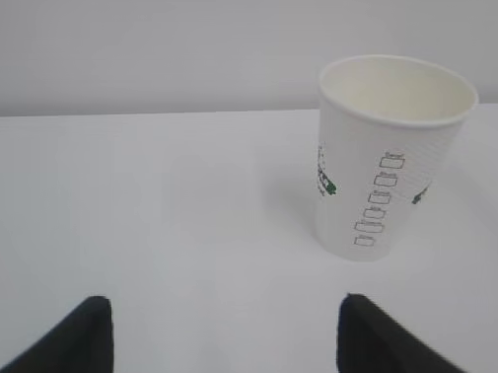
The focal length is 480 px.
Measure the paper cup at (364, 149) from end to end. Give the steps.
Physical span ≈ 12.8 cm
Edge pixels: (317, 234), (415, 59)
Span in the image = sqrt((415 - 317)^2 + (234 - 59)^2) = 201 px
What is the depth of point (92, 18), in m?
0.440
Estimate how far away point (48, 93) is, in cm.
48.6
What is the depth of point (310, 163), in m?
0.422
